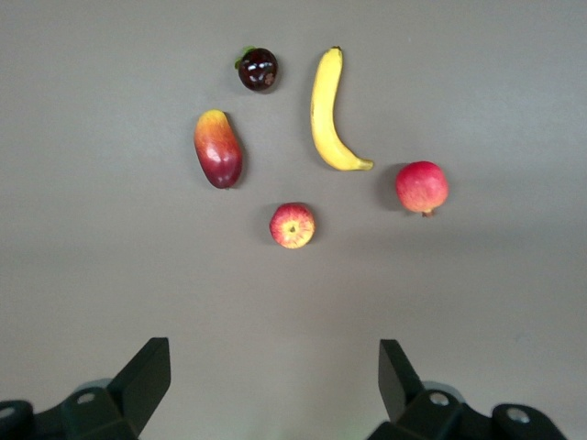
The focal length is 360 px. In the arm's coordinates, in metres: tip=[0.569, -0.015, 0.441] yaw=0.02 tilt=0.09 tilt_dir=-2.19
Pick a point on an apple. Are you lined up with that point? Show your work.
Apple: pixel (293, 225)
Spot straight below the gripper: (303, 223)
Offset right in the image ≈ -0.015 m
Offset up in the image ≈ -0.003 m
Image right, in the arm's axes = (cos(yaw), sin(yaw)) = (cos(0.02), sin(0.02)) = (1.000, 0.020)
Image up, in the arm's axes = (-sin(yaw), cos(yaw)) = (-0.020, 1.000)
Move = offset right * image right + offset up * image up = -0.015 * (1.000, 0.020) + (-0.003) * (-0.020, 1.000) = (-0.015, -0.003) m
Target = tip + move = (0.569, -0.015) + (-0.015, -0.003) = (0.554, -0.018) m
Length of the move = sqrt((-0.015)^2 + (-0.003)^2) = 0.015 m
Lined up (within 0.02 m)? 0.015 < 0.02, so yes
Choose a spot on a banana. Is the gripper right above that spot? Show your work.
Banana: pixel (328, 115)
Spot straight below the gripper: (303, 223)
Offset right in the image ≈ 0.041 m
Offset up in the image ≈ 0.163 m
Image right, in the arm's axes = (cos(yaw), sin(yaw)) = (cos(0.02), sin(0.02)) = (1.000, 0.020)
Image up, in the arm's axes = (-sin(yaw), cos(yaw)) = (-0.020, 1.000)
Move = offset right * image right + offset up * image up = 0.041 * (1.000, 0.020) + 0.163 * (-0.020, 1.000) = (0.038, 0.164) m
Target = tip + move = (0.569, -0.015) + (0.038, 0.164) = (0.607, 0.149) m
Length of the move = sqrt(0.038^2 + 0.164^2) = 0.168 m
Lined up (within 0.02 m)? 0.168 >= 0.02, so no
